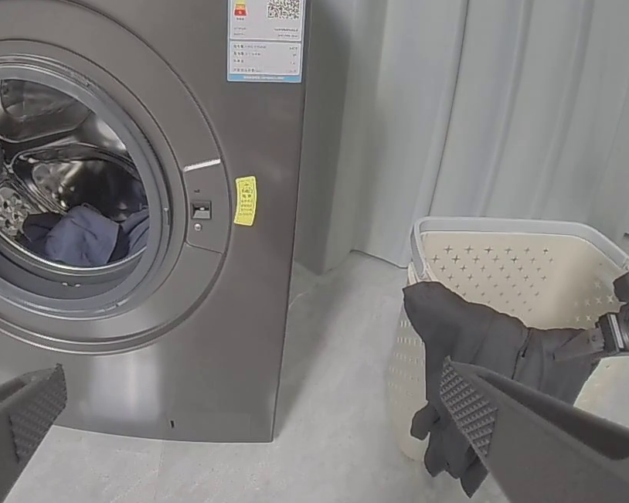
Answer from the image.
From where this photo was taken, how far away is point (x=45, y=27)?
273 millimeters
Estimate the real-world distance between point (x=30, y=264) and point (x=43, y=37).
340 millimeters
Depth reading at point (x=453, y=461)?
509 millimeters
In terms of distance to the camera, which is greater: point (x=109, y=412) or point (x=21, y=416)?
Point (x=109, y=412)
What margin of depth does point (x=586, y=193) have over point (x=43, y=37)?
842 millimeters
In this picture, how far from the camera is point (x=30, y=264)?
485 millimeters
